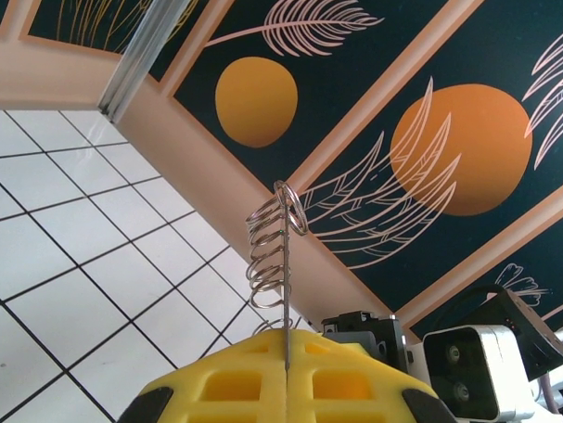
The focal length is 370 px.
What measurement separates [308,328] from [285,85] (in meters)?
0.477

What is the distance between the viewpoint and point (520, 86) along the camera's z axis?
58.8 cm

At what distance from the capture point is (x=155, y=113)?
0.820 meters

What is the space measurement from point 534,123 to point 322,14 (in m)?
0.407

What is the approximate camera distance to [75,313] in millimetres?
430

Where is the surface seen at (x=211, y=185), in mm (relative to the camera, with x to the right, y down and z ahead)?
(-156, -58, 816)

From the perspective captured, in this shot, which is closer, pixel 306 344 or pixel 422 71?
pixel 306 344

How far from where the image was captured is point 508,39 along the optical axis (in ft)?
1.901

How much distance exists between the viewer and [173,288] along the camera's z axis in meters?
0.560

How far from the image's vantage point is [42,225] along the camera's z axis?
0.483 meters

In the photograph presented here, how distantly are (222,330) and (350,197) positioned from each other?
351 millimetres

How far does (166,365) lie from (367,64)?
58.2 centimetres

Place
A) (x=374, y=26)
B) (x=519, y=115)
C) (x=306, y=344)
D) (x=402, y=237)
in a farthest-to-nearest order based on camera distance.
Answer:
(x=402, y=237), (x=374, y=26), (x=519, y=115), (x=306, y=344)

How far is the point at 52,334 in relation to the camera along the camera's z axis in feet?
1.300

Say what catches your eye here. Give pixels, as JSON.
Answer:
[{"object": "plate", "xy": [286, 267]}]

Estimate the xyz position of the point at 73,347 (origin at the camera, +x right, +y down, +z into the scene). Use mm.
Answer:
(-230, 150, 401)

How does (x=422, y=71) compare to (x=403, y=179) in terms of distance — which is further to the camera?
(x=403, y=179)

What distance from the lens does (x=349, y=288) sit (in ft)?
2.534
